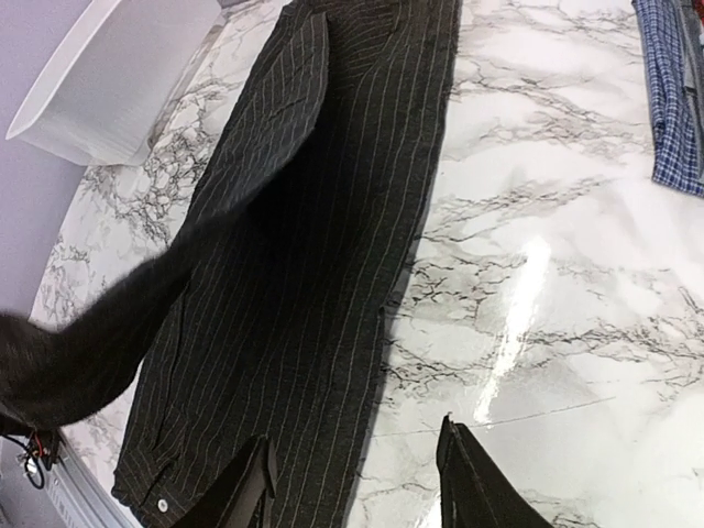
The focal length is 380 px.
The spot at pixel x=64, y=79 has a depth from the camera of thirty centimetres.
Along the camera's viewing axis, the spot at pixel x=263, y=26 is forty-five centimetres out.
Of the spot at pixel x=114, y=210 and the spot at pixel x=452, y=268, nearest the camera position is the spot at pixel x=452, y=268.
